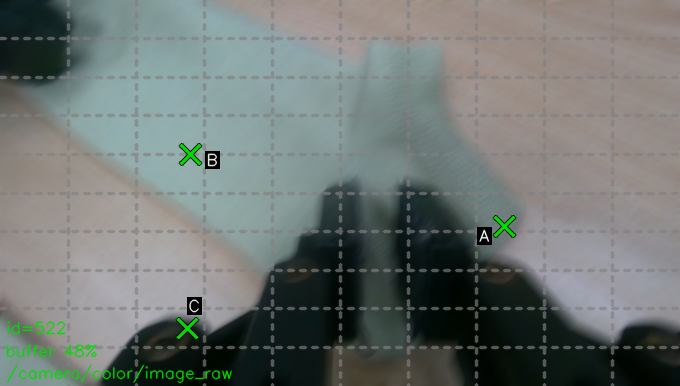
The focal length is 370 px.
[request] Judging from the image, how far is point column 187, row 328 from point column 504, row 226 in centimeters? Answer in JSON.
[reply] {"result_cm": 7.9}
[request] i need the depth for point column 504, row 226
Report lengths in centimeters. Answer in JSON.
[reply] {"result_cm": 9.8}
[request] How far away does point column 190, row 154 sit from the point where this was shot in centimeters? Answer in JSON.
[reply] {"result_cm": 11.5}
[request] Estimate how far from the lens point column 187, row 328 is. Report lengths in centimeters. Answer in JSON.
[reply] {"result_cm": 6.0}
